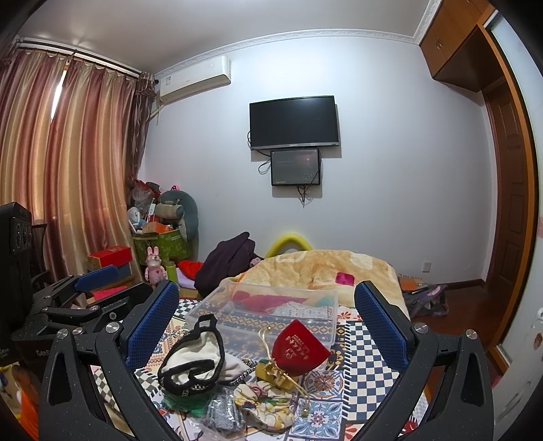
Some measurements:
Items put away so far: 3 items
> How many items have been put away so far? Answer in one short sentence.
So far, 3 items have been put away.
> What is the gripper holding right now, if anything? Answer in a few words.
Nothing, it looks empty.
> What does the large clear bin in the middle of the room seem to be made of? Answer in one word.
Plastic
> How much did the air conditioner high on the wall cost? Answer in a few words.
Can't tell from the photo.
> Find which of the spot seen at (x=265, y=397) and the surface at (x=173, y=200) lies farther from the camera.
surface at (x=173, y=200)
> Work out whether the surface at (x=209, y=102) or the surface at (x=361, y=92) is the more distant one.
surface at (x=209, y=102)
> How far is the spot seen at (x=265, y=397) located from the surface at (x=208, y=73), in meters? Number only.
2.24
